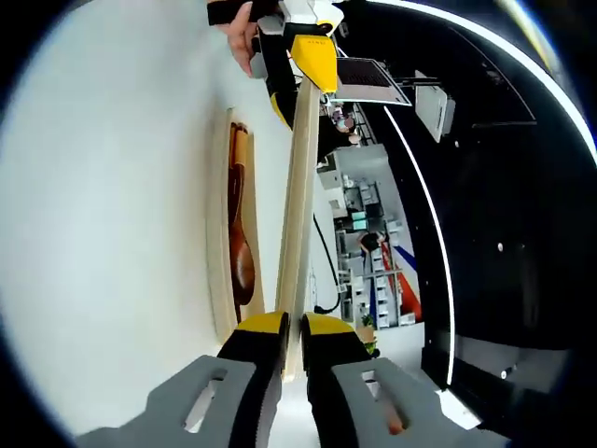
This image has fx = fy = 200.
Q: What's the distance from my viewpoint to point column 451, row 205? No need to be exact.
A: Roughly 275cm from the viewpoint.
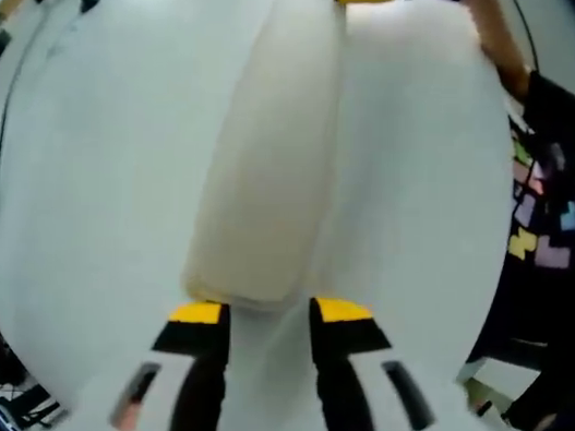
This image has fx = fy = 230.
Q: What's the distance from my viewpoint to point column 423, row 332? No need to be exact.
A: Roughly 14cm from the viewpoint.
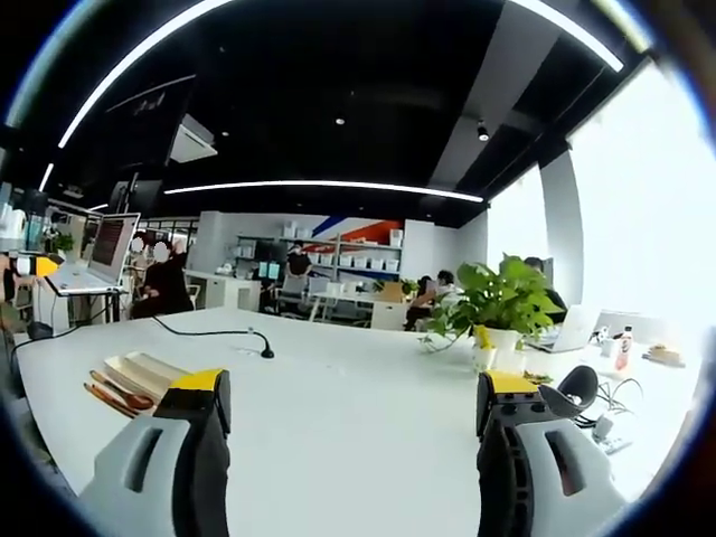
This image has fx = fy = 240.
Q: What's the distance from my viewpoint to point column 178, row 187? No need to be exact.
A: Roughly 366cm from the viewpoint.
